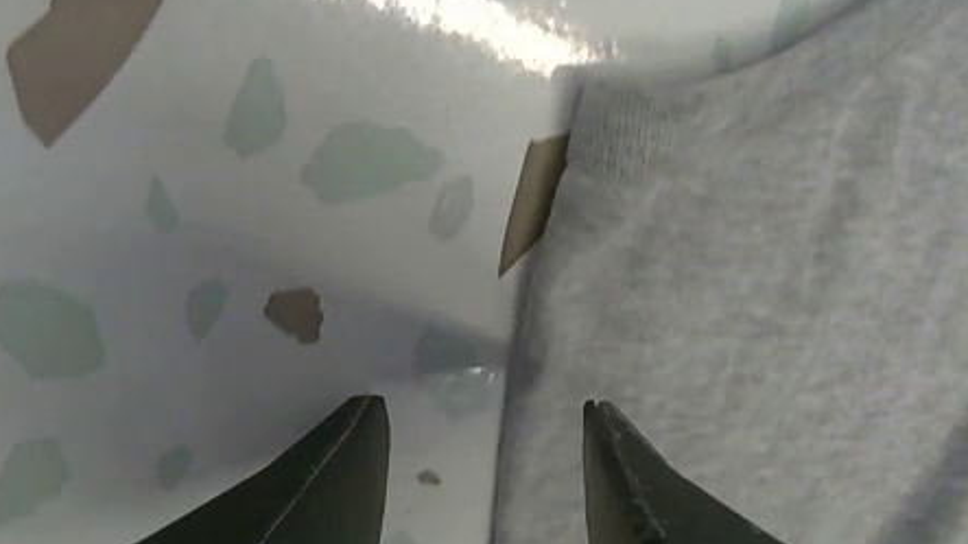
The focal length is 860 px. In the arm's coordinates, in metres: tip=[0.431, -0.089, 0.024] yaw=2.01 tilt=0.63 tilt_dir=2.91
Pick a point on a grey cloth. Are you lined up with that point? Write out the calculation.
Grey cloth: pixel (888, 274)
Going straight down, the gripper lands at: (458, 387)
Gap right in the image ≈ 0.106 m
Gap up in the image ≈ 0.008 m
Image right, in the arm's axes = (cos(yaw), sin(yaw)) = (cos(2.01), sin(2.01)) = (-0.425, 0.905)
Image up, in the arm's axes = (-sin(yaw), cos(yaw)) = (-0.905, -0.425)
Move = gap right × image right + gap up × image up = 0.106 × (-0.425, 0.905) + 0.008 × (-0.905, -0.425) = (-0.052, 0.093) m
Target = tip + move = (0.431, -0.089) + (-0.052, 0.093) = (0.379, 0.004) m
Length of the move = √((-0.052)² + 0.093²) = 0.107 m
Lined up (within 0.02 m)? 0.107 ≥ 0.02, so no
